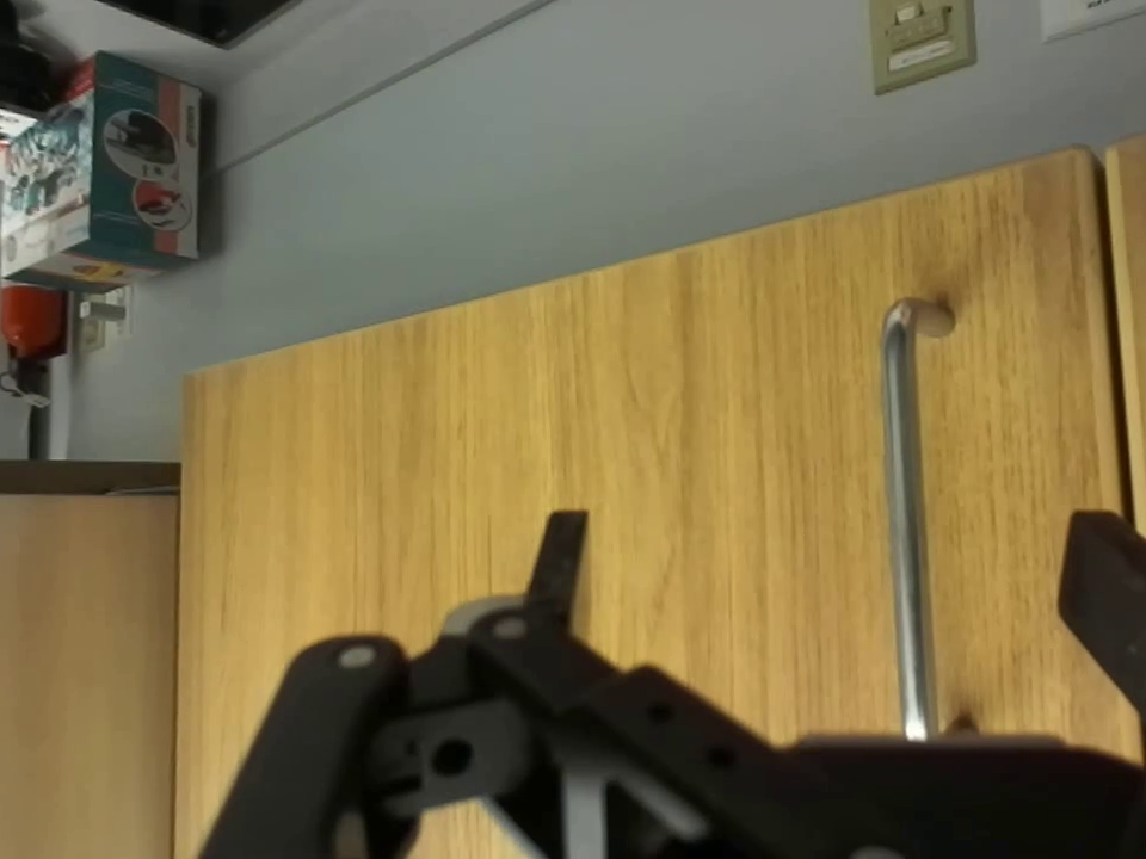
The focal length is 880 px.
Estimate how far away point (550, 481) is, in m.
0.312
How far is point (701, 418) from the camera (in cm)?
27.4
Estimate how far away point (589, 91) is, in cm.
81.0
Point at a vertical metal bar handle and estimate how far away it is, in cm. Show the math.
Position in the image: (915, 320)
Endpoints: (902, 696), (919, 299)
Size in the image = sqrt((919 - 902)^2 + (696 - 299)^2) = 397 px
True size ≈ 9.4 cm
Depth = focal length * true size / size in the image = 880 * 9.4 / 397 = 20.8 cm
